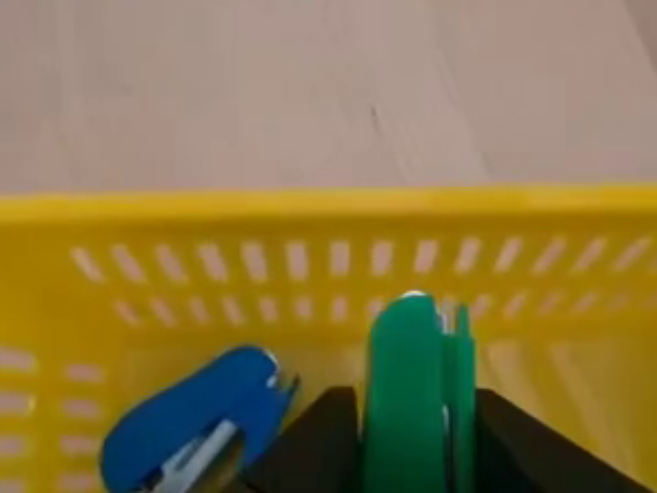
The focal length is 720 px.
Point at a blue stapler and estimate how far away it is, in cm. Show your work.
Location: (191, 425)
Opposite edges: (104, 486), (280, 383)
Size in pixels = √((280 − 104)² + (486 − 383)²) = 204 px
True size ≈ 3.9 cm
Distance = focal length × true size / size in pixels = 720 × 3.9 / 204 = 13.8 cm
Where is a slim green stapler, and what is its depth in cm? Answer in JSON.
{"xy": [413, 436], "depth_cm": 9.2}
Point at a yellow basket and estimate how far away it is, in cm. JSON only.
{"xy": [1, 260], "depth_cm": 11.7}
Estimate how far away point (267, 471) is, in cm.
7.7
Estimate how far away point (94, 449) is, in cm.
14.4
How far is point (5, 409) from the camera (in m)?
0.123
